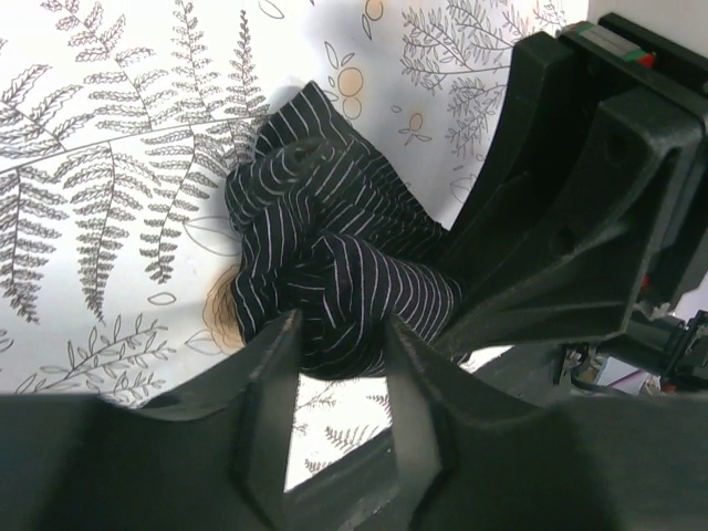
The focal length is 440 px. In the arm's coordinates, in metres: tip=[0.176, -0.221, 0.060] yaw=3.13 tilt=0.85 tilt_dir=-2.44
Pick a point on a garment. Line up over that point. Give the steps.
Garment: pixel (343, 243)
Where the gripper would land: (341, 322)
Gap right in the picture ≈ 0.005 m
Gap up in the picture ≈ 0.026 m
Picture right, in the arm's axes = (cos(yaw), sin(yaw)) = (cos(3.13), sin(3.13)) = (-1.000, 0.012)
Picture up, in the arm's axes = (-sin(yaw), cos(yaw)) = (-0.012, -1.000)
Move = gap right × picture right + gap up × picture up = 0.005 × (-1.000, 0.012) + 0.026 × (-0.012, -1.000) = (-0.005, -0.026) m
Target = tip + move = (0.176, -0.221) + (-0.005, -0.026) = (0.171, -0.247) m
Distance to move = √((-0.005)² + (-0.026)²) = 0.026 m
Lined up before the move (within 0.02 m)? 0.026 ≥ 0.02, so no
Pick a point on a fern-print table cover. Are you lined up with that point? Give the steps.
Fern-print table cover: pixel (134, 100)
Where the gripper would land: (341, 322)
Gap right in the picture ≈ -0.044 m
Gap up in the picture ≈ 0.071 m
Picture right, in the arm's axes = (cos(yaw), sin(yaw)) = (cos(3.13), sin(3.13)) = (-1.000, 0.012)
Picture up, in the arm's axes = (-sin(yaw), cos(yaw)) = (-0.012, -1.000)
Move = gap right × picture right + gap up × picture up = -0.044 × (-1.000, 0.012) + 0.071 × (-0.012, -1.000) = (0.043, -0.072) m
Target = tip + move = (0.176, -0.221) + (0.043, -0.072) = (0.219, -0.293) m
Distance to move = √(0.043² + (-0.072)²) = 0.084 m
Lined up (within 0.02 m)? 0.084 ≥ 0.02, so no
